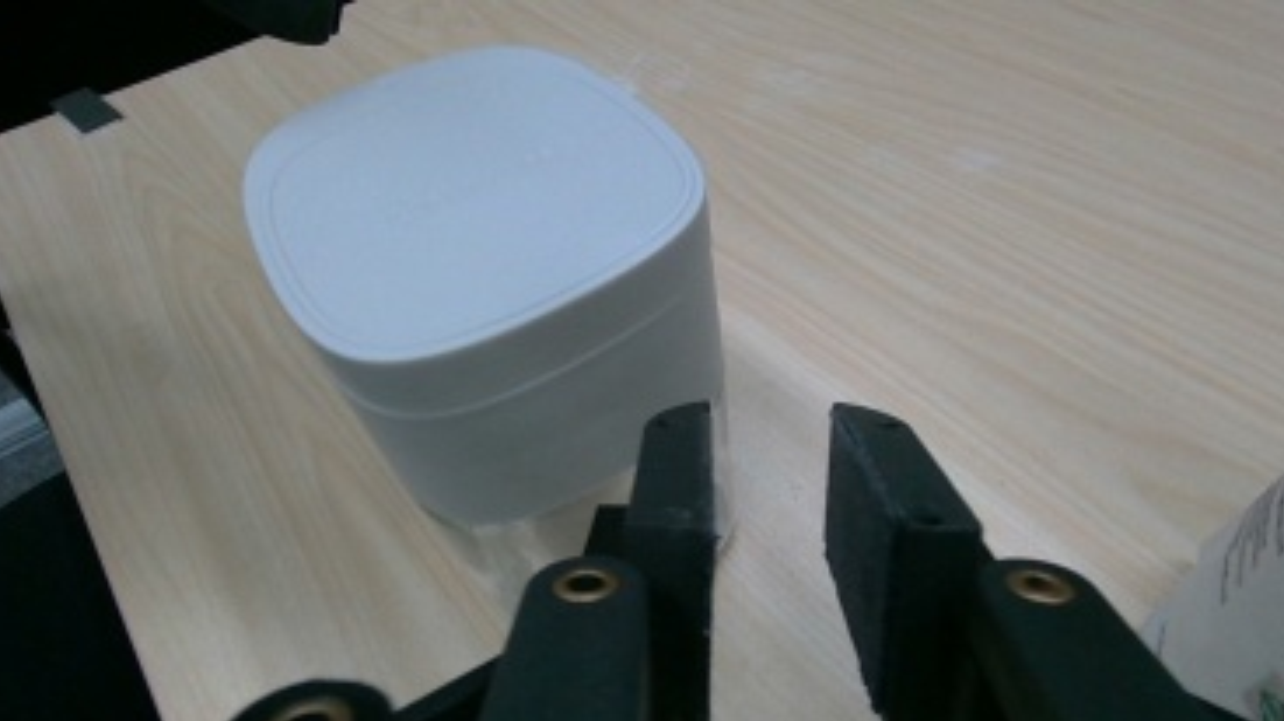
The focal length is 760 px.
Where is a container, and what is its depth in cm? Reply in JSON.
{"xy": [495, 285], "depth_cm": 11.7}
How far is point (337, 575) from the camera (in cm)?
21.7
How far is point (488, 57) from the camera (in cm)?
15.9
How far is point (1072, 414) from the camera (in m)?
0.234
